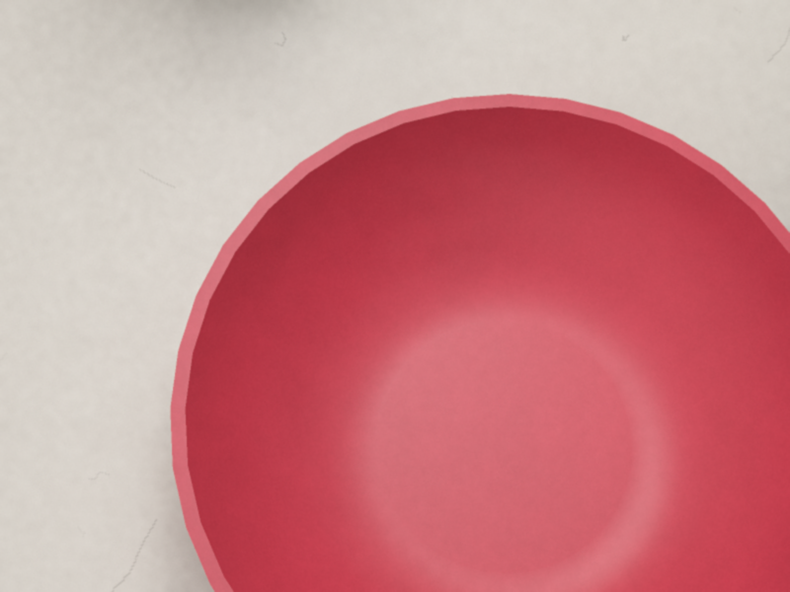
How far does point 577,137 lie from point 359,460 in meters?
0.085

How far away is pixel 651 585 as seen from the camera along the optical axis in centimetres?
31.2

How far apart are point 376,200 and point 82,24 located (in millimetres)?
93

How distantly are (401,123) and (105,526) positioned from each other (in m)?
0.110

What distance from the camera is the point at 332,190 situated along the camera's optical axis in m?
0.316

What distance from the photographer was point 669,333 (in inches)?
12.92

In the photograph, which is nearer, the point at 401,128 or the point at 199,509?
the point at 199,509

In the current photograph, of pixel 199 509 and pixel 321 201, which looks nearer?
pixel 199 509

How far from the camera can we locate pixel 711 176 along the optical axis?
310 millimetres

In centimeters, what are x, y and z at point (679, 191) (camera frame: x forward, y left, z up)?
(31.7, -6.2, 2.3)

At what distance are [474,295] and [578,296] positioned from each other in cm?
2.4

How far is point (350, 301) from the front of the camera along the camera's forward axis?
12.91 inches

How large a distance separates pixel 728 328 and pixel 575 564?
0.202 ft

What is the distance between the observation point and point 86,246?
1.122 ft

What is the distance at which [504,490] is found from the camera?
0.322m

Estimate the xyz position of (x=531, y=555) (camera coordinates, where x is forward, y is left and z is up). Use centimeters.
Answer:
(31.8, -3.0, -5.6)

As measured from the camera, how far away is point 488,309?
0.334m

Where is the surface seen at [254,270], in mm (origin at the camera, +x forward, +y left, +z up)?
(310, 30, 5)

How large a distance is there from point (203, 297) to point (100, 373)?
0.152 feet

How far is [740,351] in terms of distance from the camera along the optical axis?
0.319m
